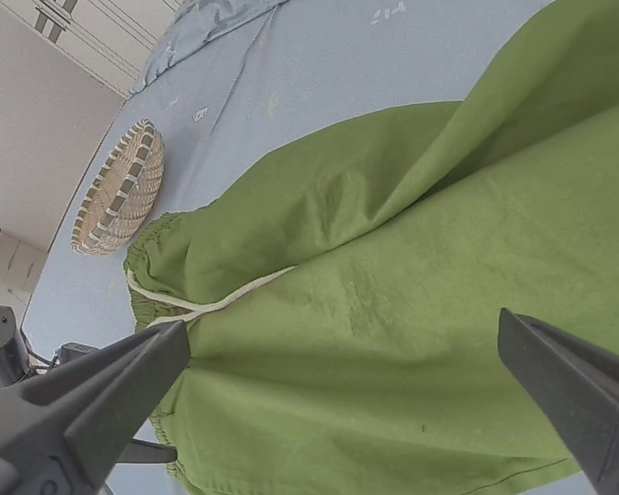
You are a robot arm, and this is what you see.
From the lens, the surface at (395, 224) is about 189mm away.
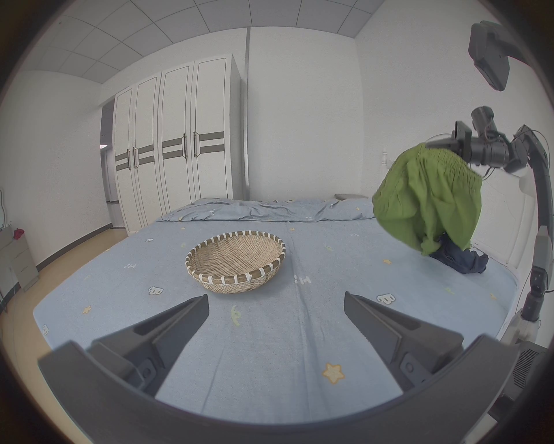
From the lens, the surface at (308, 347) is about 214mm away.
